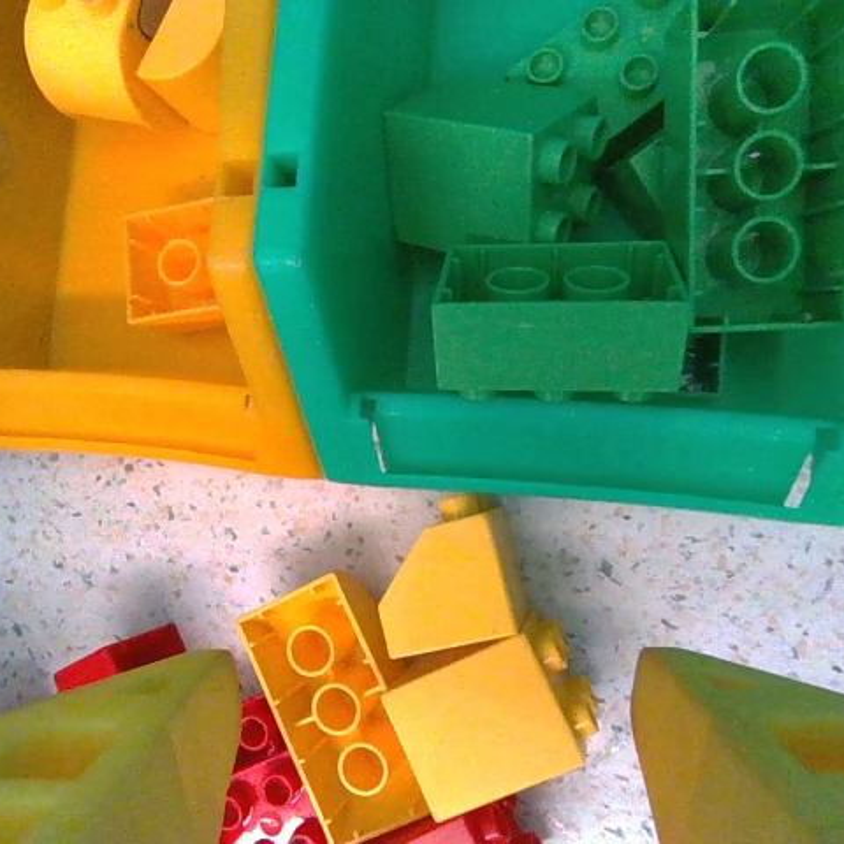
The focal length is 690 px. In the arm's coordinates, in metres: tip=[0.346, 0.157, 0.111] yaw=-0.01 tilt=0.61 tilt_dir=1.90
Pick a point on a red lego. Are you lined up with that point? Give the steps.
Red lego: pixel (162, 642)
Going straight down, the gripper lands at: (500, 610)
Gap right in the picture ≈ -0.103 m
Gap up in the picture ≈ -0.016 m
Picture right, in the arm's axes = (cos(yaw), sin(yaw)) = (cos(-0.01), sin(-0.01)) = (1.000, -0.010)
Picture up, in the arm's axes = (-sin(yaw), cos(yaw)) = (0.010, 1.000)
Move = gap right * picture right + gap up * picture up = -0.103 * (1.000, -0.010) + (-0.016) * (0.010, 1.000) = (-0.103, -0.015) m
Target = tip + move = (0.346, 0.157) + (-0.103, -0.015) = (0.243, 0.142) m
Distance to move = sqrt((-0.103)^2 + (-0.015)^2) = 0.104 m
Lined up (within 0.02 m)? 0.104 >= 0.02, so no
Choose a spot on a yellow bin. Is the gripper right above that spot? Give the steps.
Yellow bin: pixel (2, 334)
Going straight down, the gripper lands at: (500, 610)
Gap right in the picture ≈ -0.149 m
Gap up in the picture ≈ 0.076 m
Picture right, in the arm's axes = (cos(yaw), sin(yaw)) = (cos(-0.01), sin(-0.01)) = (1.000, -0.010)
Picture up, in the arm's axes = (-sin(yaw), cos(yaw)) = (0.010, 1.000)
Move = gap right * picture right + gap up * picture up = -0.149 * (1.000, -0.010) + 0.076 * (0.010, 1.000) = (-0.148, 0.077) m
Target = tip + move = (0.346, 0.157) + (-0.148, 0.077) = (0.198, 0.234) m
Distance to move = sqrt((-0.148)^2 + 0.077^2) = 0.167 m
Lined up (within 0.02 m)? 0.167 >= 0.02, so no
